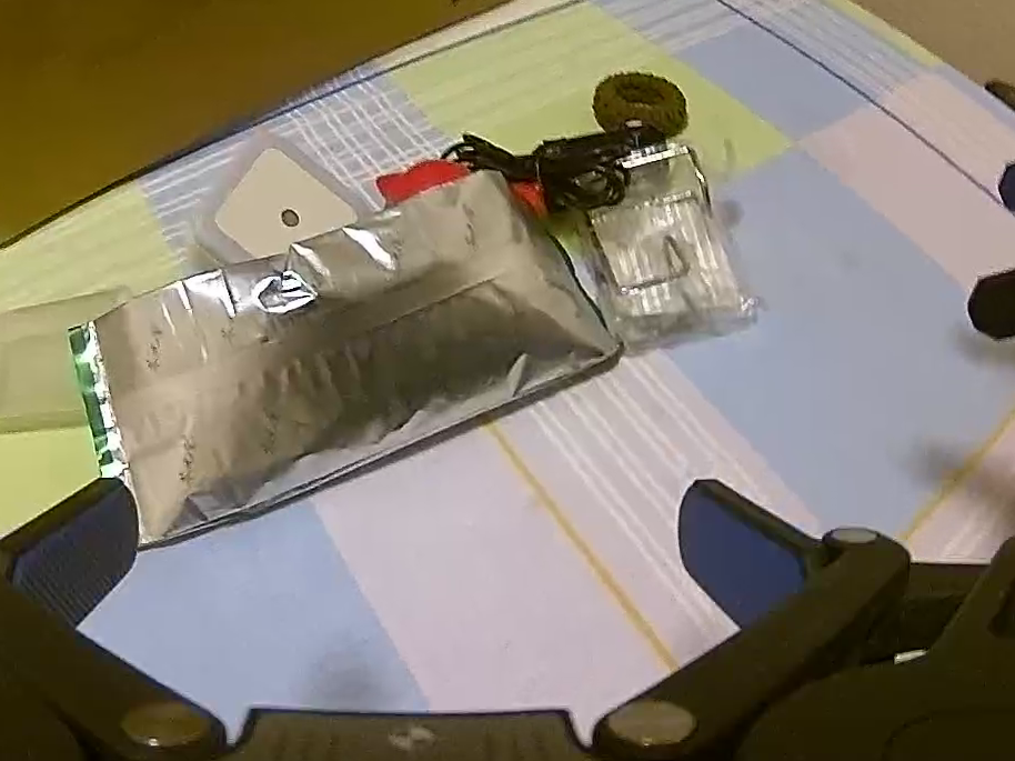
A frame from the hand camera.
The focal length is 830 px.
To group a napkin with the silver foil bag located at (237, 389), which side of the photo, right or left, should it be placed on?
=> left
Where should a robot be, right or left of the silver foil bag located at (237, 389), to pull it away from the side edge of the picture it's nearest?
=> right
